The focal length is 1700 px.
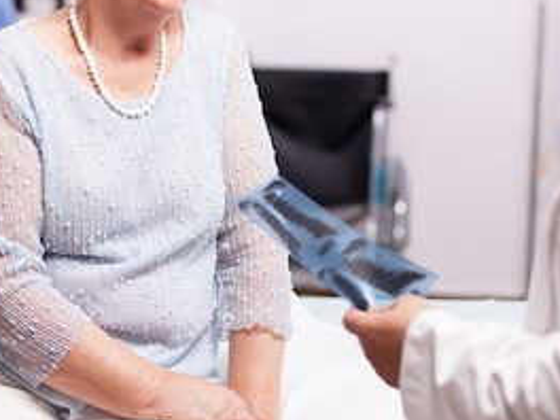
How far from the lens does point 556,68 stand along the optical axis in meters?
5.52

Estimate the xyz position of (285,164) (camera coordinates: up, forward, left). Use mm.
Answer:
(142, 5268, -16)

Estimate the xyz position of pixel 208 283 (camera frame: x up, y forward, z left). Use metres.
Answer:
(-0.09, 2.14, 0.09)

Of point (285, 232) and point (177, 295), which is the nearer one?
point (285, 232)

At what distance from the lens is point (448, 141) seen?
18.7 feet

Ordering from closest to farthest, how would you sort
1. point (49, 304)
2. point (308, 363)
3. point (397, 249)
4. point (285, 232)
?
point (285, 232) → point (49, 304) → point (308, 363) → point (397, 249)

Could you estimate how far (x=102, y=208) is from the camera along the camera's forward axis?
2.02 metres

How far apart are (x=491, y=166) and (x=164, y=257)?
147 inches

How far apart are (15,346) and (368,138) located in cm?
341

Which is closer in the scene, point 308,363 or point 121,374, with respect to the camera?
point 121,374

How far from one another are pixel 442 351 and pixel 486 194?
14.4 feet

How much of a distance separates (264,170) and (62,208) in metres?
0.30

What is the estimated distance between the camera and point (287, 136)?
5.31 m

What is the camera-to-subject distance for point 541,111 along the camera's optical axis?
5.62 m

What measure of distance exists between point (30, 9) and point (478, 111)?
59.6 inches

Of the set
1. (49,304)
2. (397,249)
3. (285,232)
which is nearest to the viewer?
(285,232)

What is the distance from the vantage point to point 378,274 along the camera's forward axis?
153cm

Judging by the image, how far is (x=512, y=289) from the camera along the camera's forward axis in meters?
5.76

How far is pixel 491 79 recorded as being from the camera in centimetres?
564

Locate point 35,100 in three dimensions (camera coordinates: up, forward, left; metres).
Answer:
(0.13, 2.00, 0.29)

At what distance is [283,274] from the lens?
2.20m

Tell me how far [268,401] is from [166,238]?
240 millimetres
